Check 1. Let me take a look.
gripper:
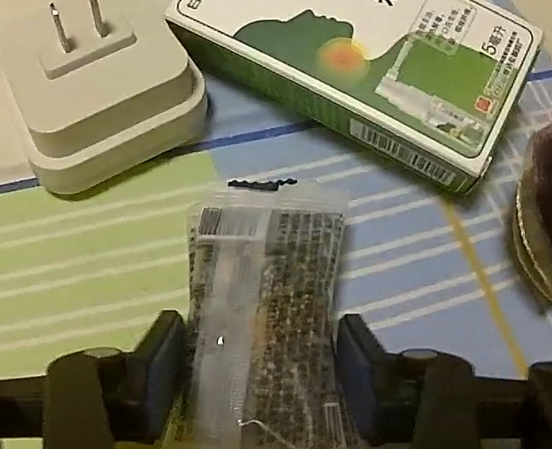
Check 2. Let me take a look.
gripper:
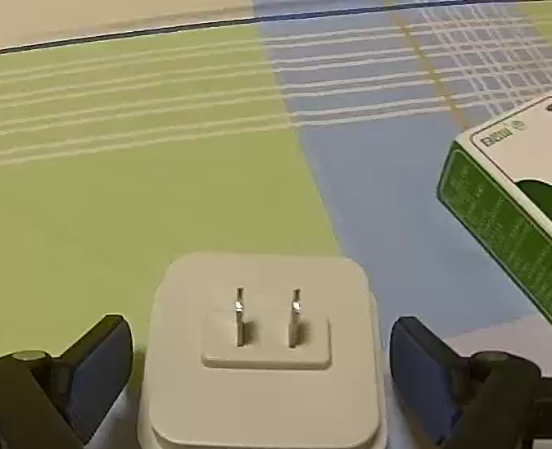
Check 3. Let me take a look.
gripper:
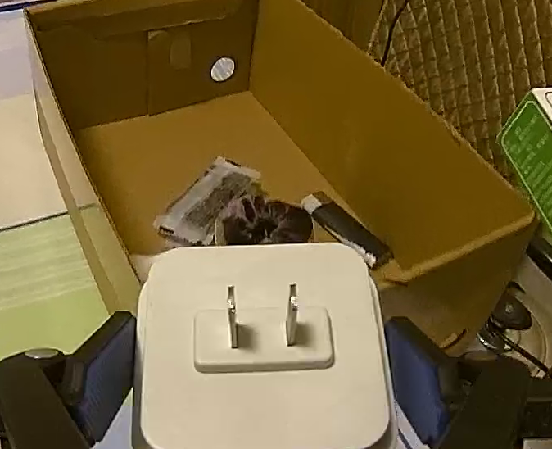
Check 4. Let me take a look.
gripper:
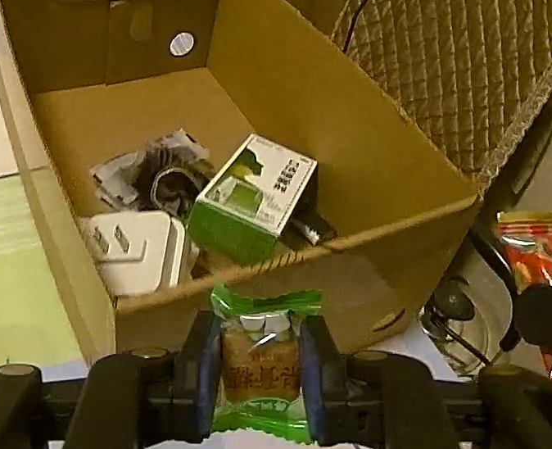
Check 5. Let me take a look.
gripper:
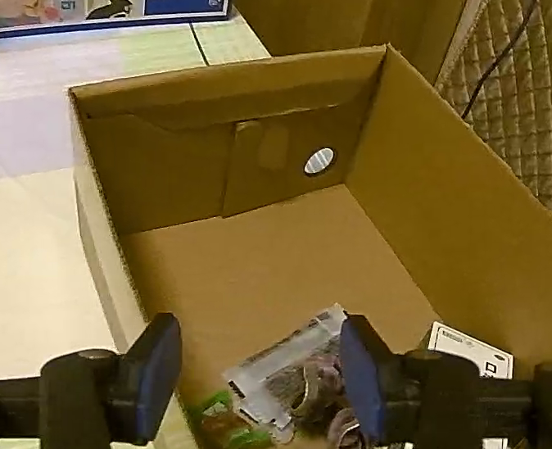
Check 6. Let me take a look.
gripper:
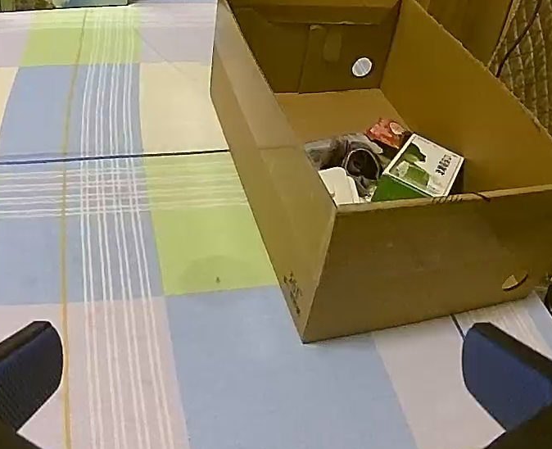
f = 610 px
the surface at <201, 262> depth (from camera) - 48 cm
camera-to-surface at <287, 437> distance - 38 cm
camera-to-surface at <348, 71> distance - 68 cm
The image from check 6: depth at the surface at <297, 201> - 41 cm
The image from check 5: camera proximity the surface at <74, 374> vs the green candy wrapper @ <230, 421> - The surface at <74, 374>
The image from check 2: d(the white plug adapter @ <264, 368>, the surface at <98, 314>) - 7 cm
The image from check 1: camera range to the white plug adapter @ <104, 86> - 18 cm
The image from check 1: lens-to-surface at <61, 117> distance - 17 cm
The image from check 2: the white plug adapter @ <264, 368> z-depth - 14 cm
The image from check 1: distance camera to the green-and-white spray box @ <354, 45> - 18 cm
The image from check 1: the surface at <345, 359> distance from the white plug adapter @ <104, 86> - 11 cm
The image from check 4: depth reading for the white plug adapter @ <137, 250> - 32 cm
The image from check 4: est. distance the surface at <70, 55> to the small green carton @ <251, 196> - 23 cm
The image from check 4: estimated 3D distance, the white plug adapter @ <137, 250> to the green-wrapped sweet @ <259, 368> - 21 cm
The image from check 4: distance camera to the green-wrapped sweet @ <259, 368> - 13 cm
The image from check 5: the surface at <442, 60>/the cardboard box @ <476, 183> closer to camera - The cardboard box @ <476, 183>
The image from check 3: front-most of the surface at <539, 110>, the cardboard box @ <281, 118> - The surface at <539, 110>
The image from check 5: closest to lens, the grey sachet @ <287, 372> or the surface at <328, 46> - The grey sachet @ <287, 372>
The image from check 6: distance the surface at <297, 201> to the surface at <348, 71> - 32 cm
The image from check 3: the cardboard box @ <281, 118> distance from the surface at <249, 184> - 11 cm
